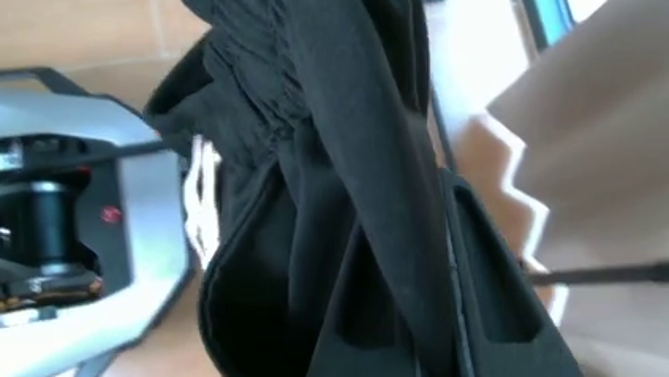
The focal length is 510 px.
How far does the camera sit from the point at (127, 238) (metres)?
0.93
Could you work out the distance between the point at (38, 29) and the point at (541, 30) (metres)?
1.23
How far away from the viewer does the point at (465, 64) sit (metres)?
1.34
